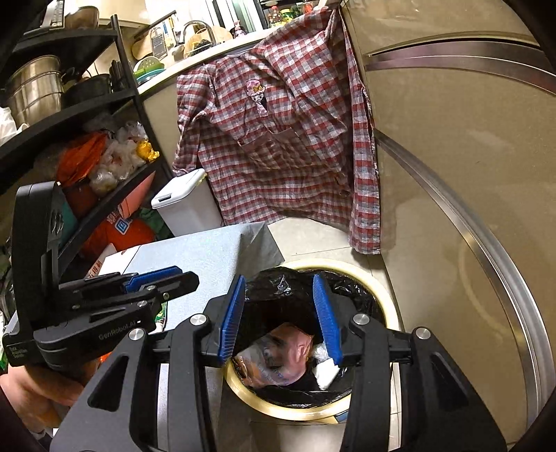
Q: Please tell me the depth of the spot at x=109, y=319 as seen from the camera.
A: 3 in
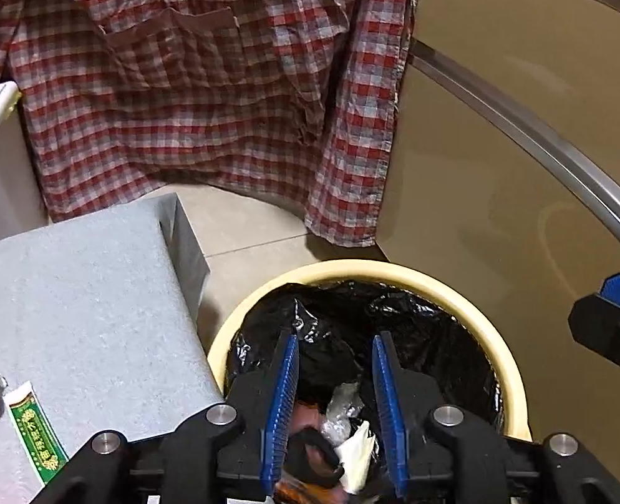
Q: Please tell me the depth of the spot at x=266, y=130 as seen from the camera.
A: 29 in
